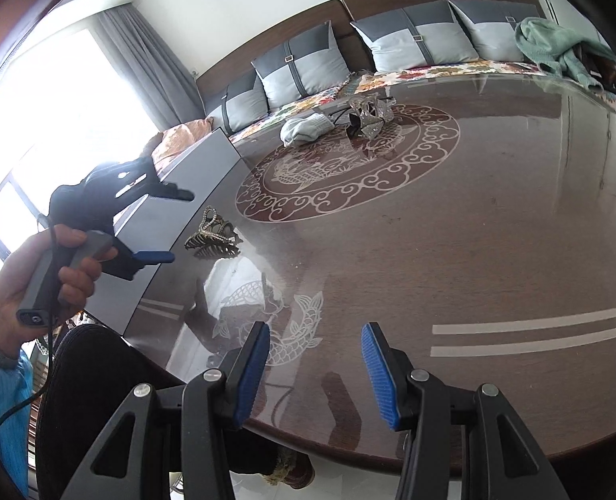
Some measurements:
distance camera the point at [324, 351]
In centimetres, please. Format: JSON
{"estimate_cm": 14.7}
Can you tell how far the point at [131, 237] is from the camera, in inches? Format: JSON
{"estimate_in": 13.4}
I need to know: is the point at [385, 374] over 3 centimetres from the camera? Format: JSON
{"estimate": true}
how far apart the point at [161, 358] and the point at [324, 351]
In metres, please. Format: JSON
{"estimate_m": 0.197}
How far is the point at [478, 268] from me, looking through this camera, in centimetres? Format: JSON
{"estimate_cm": 13.1}
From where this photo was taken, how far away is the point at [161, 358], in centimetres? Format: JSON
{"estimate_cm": 21.9}
